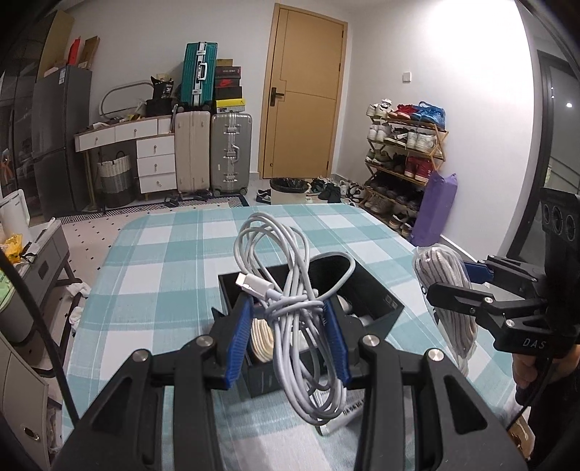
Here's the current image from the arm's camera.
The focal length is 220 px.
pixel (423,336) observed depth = 0.26 metres
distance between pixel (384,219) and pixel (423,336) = 1.60 metres
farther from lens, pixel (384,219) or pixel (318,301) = pixel (384,219)
